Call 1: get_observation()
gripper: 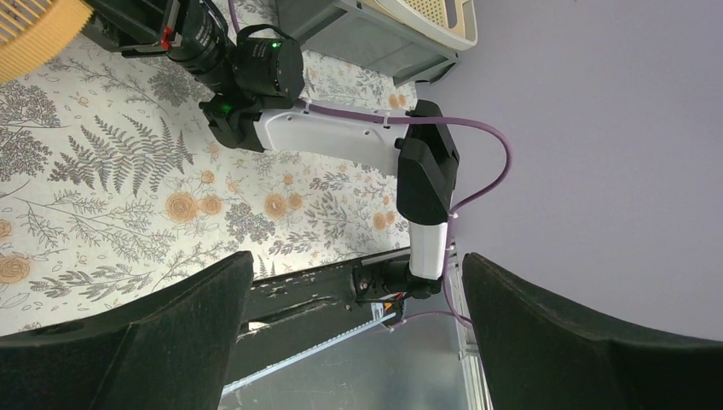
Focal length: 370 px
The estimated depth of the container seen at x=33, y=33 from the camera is 9.4 inches.
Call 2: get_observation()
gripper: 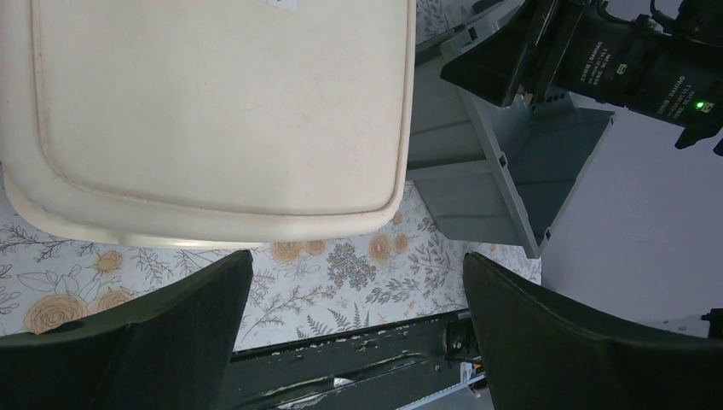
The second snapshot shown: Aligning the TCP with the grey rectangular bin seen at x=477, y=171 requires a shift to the right.
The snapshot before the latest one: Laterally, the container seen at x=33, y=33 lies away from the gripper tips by 8.5 inches to the left.
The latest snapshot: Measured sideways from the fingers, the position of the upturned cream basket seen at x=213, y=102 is 3.1 inches to the left.
